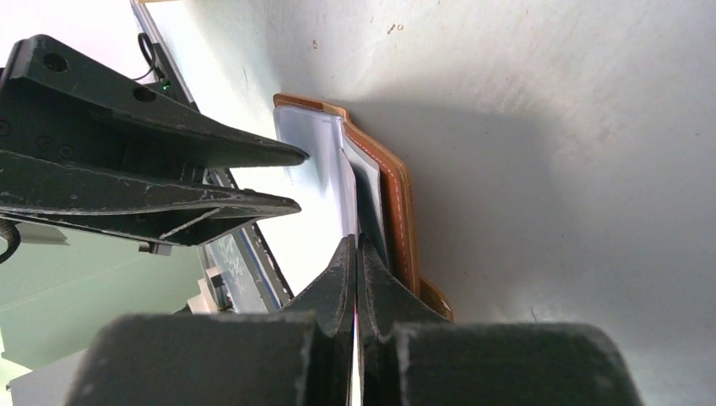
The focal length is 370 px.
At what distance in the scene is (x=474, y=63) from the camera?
9.8cm

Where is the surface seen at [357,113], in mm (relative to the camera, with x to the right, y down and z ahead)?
(-2, -38, 155)

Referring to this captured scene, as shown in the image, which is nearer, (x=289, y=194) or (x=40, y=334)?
(x=289, y=194)

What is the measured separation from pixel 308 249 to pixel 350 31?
164mm

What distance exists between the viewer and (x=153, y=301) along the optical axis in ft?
5.957

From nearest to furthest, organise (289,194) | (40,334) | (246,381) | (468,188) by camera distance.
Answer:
(246,381) < (468,188) < (289,194) < (40,334)

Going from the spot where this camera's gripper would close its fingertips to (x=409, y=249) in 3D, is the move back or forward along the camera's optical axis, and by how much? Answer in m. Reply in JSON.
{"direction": "back", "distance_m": 0.025}

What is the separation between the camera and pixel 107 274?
1581 mm

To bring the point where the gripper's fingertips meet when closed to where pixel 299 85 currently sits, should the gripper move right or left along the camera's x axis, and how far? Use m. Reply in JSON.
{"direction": "left", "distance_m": 0.031}

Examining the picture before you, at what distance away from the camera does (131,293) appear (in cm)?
170.9

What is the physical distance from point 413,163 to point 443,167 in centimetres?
1.6

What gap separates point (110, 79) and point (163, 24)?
0.390 metres

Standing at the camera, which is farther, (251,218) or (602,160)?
(251,218)

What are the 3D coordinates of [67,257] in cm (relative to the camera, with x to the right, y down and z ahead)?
(-116.8, 21.6, 143.4)

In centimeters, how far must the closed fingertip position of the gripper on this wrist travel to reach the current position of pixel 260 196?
5.8

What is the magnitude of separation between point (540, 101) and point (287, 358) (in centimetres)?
8.3

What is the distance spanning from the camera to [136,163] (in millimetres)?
189

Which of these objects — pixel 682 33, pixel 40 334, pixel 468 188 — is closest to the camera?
pixel 682 33

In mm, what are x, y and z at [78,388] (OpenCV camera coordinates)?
(-23, 15, 30)

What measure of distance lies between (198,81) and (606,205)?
42.3cm

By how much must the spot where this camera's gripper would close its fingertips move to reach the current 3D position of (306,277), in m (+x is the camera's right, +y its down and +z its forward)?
(-0.043, 0.044, 0.148)

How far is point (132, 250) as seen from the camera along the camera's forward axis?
1572 mm

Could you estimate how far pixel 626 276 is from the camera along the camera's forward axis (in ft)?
0.271

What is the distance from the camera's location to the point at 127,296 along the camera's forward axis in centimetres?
171.2

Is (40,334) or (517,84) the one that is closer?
(517,84)

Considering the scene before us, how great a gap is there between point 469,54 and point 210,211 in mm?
143

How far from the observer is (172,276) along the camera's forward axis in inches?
70.12
